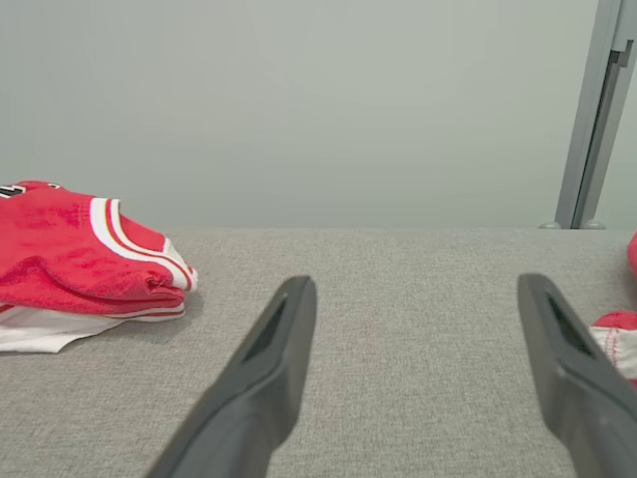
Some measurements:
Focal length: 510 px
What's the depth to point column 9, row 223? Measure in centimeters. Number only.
36.9

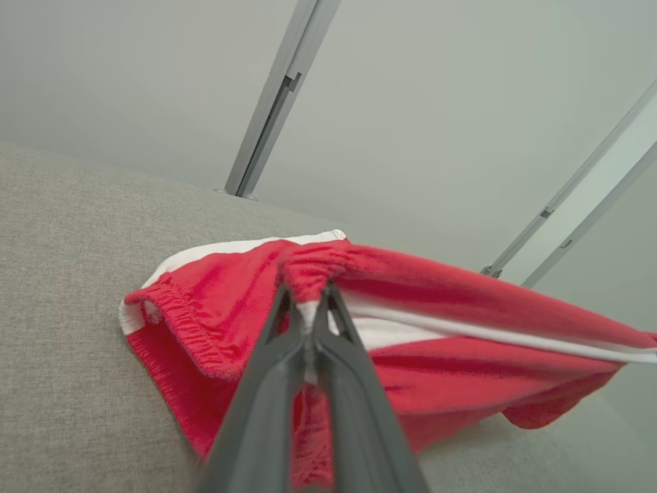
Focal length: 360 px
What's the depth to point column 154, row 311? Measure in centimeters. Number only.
19.9

